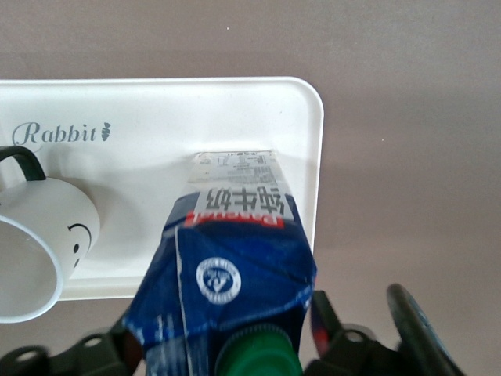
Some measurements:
How far left or right, up or down, and forward or back must the fingertips move to reach the cup at pixel (x=49, y=219)? left: 14.2 cm, up: 2.9 cm, forward: 6.9 cm
To get my fingers lined up with the tray at pixel (x=122, y=139), which way and how far do I move sideways? left: 10.5 cm
How far back from the lens is the tray at pixel (x=122, y=139)? 27.2 cm
How much do I need to move up or down, in my own frame, to center the gripper on the tray at pixel (x=122, y=139)? up: 9.2 cm
